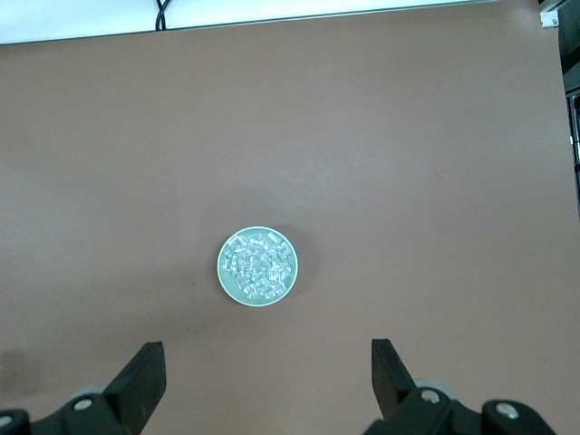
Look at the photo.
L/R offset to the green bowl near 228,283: 92 mm left
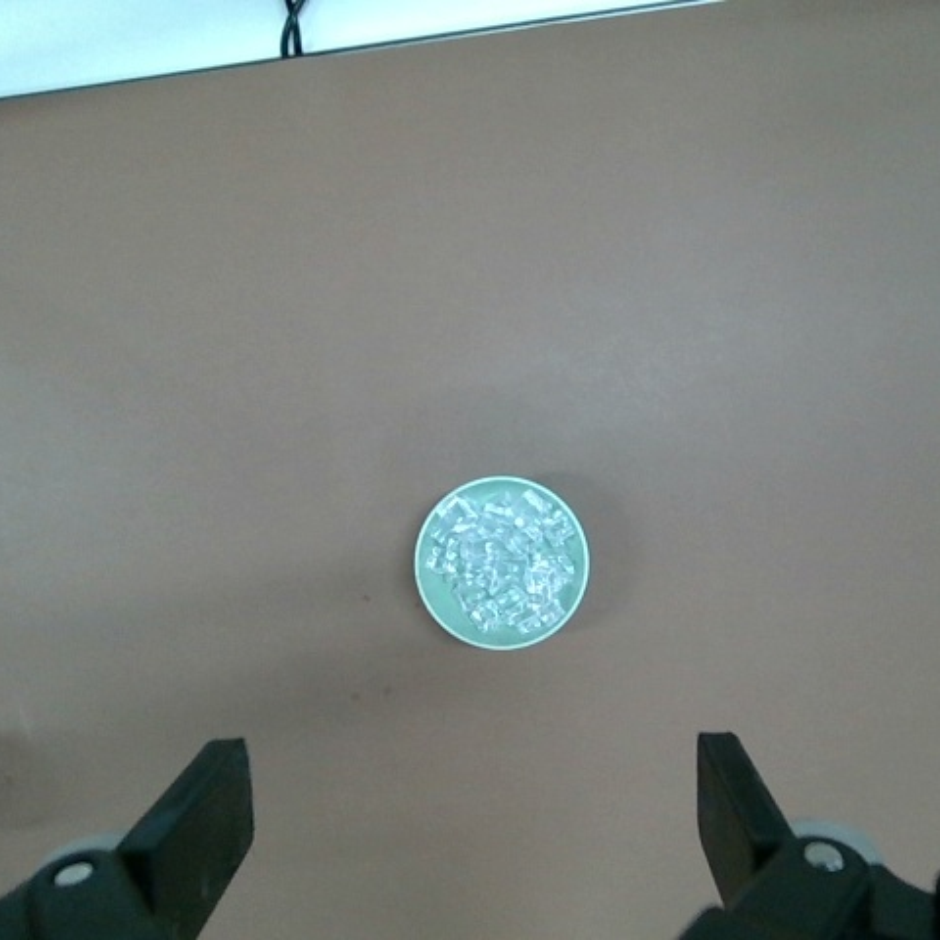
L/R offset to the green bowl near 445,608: 48 mm left
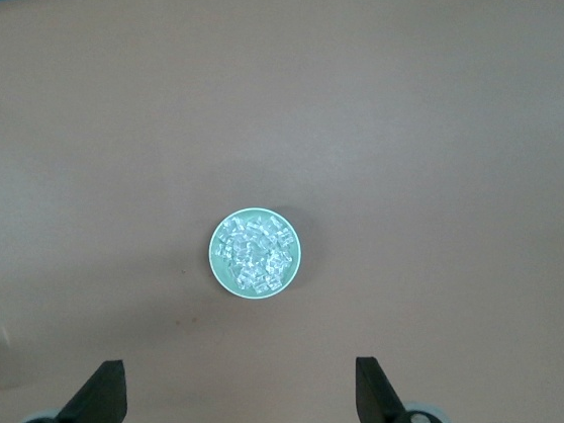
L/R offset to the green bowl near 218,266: 57 mm left
